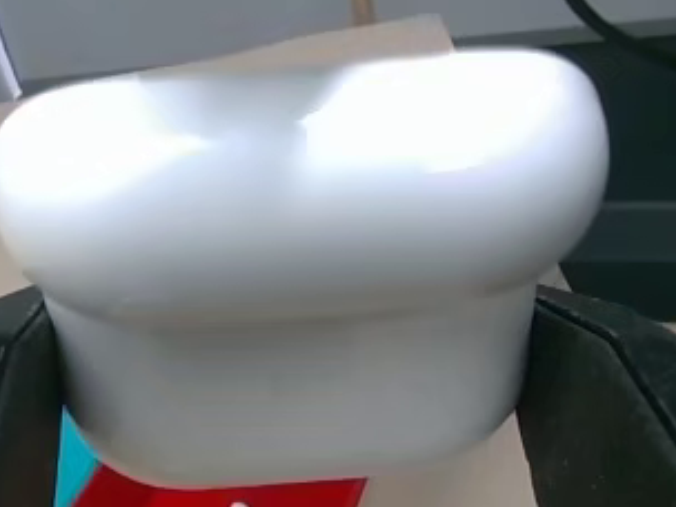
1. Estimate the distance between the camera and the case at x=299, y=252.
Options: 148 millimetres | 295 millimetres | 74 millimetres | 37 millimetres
74 millimetres
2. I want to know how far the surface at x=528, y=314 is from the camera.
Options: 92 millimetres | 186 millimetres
92 millimetres
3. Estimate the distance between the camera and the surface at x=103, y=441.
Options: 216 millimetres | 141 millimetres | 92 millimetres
92 millimetres
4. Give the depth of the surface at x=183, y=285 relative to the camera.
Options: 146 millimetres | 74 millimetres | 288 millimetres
74 millimetres
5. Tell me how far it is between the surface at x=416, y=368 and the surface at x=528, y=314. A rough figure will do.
13 millimetres
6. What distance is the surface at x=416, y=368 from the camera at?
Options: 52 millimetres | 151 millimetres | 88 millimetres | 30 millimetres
88 millimetres
